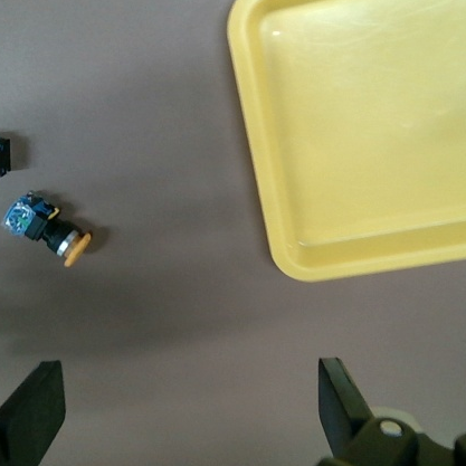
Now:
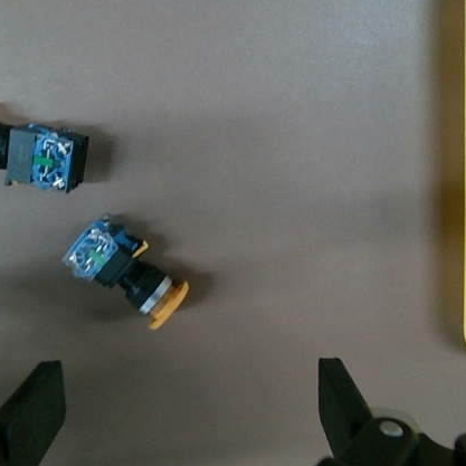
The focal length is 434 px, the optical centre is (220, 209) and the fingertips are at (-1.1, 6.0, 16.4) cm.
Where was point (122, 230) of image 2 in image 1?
[41, 201]
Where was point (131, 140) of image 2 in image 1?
[39, 139]
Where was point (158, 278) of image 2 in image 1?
[66, 233]
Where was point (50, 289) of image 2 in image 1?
out of view
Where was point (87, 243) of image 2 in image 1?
[15, 212]
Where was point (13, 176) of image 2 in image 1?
out of view
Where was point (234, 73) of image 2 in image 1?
[100, 89]
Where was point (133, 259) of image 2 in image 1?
[47, 221]
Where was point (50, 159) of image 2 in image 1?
out of view
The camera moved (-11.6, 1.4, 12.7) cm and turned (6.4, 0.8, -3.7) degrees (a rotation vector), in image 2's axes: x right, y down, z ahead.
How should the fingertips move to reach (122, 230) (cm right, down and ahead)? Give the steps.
In image 1: (41, 201)
Lens distortion: small
Without the rotation = (41, 201) rotated by (-6.4, -0.8, 3.7) degrees = (33, 238)
Shift in x = 33 - 122 = -89 px
Pixels from centre = 33 - 220 = -187 px
Depth = (focal length * move right - pixels from centre * move ahead) / shift = (434 * (-11.6) - (-187) * 12.7) / (-89) = (-5034.4 - (-2374.9)) / (-89) = -2659.5 / (-89) = 29.9 cm
Right of the camera = (x - centre x) * depth / focal length = (122 - 220) * 29.9 / 434 = -6.8 cm
Down from the camera = (y - centre y) * depth / focal length = (230 - 209) * 29.9 / 434 = 1.4 cm
Offset = (right, down, depth) - fingertips = (-6.8, 1.4, 29.9) - (-1.1, 6.0, 16.4) = (-5.7, -4.6, 13.5) cm
Would closing now pinch that exact spot? no
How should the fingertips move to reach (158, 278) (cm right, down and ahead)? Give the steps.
In image 1: (66, 233)
Lens distortion: small
Without the rotation = (66, 233) rotated by (-6.4, -0.8, 3.7) degrees = (55, 272)
Shift in x = 55 - 158 = -103 px
Pixels from centre = 55 - 220 = -165 px
Depth = (focal length * move right - pixels from centre * move ahead) / shift = (434 * (-11.6) - (-165) * 12.7) / (-103) = (-5034.4 - (-2095.5)) / (-103) = -2938.9 / (-103) = 28.5 cm
Right of the camera = (x - centre x) * depth / focal length = (158 - 220) * 28.5 / 434 = -4.1 cm
Down from the camera = (y - centre y) * depth / focal length = (278 - 209) * 28.5 / 434 = 4.5 cm
Offset = (right, down, depth) - fingertips = (-4.1, 4.5, 28.5) - (-1.1, 6.0, 16.4) = (-3.0, -1.5, 12.1) cm
Would closing now pinch that exact spot? no
